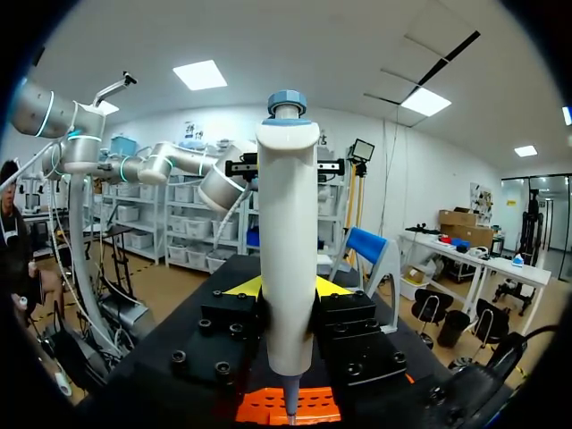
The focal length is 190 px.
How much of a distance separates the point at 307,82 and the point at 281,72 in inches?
15.11

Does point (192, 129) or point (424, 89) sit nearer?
point (424, 89)

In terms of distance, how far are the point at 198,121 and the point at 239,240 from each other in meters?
2.16

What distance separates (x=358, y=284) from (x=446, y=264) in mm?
3004

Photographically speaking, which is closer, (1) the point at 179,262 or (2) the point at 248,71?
(2) the point at 248,71

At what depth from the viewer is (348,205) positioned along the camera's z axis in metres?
2.24

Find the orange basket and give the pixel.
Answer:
[269, 407]

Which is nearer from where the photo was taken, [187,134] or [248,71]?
[248,71]

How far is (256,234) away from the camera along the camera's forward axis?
2.20 metres

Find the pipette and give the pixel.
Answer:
(286,224)

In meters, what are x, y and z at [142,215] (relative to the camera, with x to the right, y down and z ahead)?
(-2.703, 0.128, 2.685)

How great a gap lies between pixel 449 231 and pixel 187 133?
489.4 centimetres

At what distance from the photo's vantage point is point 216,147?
223.2cm

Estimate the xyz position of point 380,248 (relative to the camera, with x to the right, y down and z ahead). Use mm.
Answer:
(222, 98, 419)

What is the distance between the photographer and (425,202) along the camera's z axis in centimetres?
270.3

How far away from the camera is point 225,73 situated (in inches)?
72.33

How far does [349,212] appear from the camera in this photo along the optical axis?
203.1cm

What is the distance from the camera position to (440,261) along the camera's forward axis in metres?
2.35

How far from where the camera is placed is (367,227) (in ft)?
8.86
